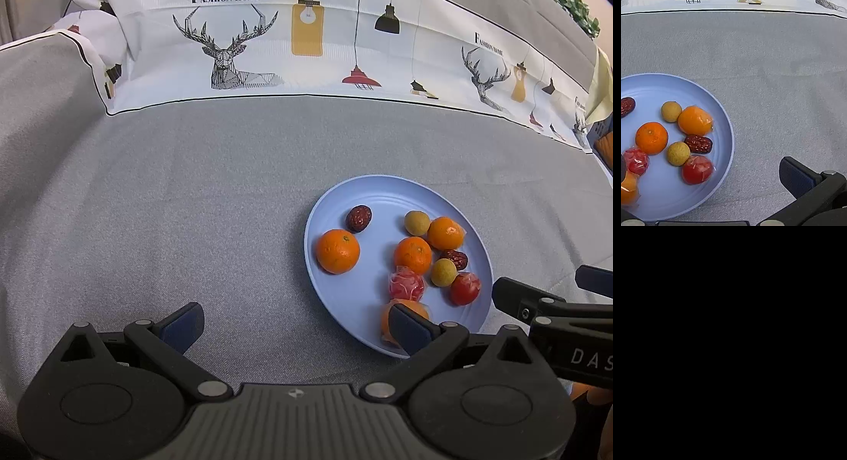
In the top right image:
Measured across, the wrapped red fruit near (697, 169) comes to 3.0 cm.
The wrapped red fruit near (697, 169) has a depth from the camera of 24.1 cm.
